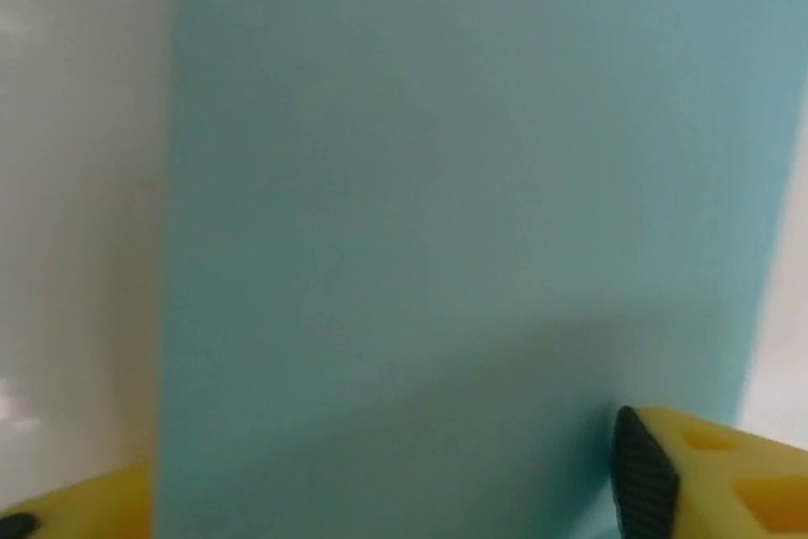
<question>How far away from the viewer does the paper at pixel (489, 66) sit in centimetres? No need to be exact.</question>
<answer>That's 8 centimetres.</answer>
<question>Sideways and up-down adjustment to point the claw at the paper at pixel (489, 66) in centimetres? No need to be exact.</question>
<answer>Needs 0 centimetres to the right and 5 centimetres up to point at the paper at pixel (489, 66).</answer>
